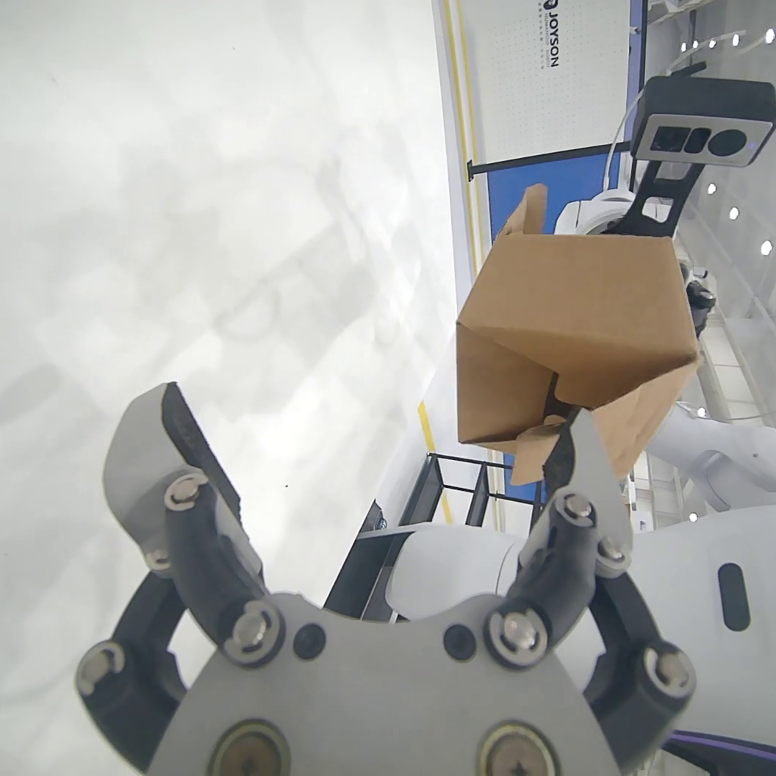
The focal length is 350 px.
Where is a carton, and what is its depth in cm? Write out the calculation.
Pixel: (588, 322)
Opposite edges: (466, 302), (675, 400)
Apparent span = √((675 − 466)² + (400 − 302)²) = 231 px
Actual span ≈ 8.6 cm
Distance from the camera = focal length × actual span ÷ apparent span = 350 × 8.6 ÷ 231 = 13.0 cm
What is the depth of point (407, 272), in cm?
50.0
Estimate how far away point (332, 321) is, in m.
0.346
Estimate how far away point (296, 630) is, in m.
0.056
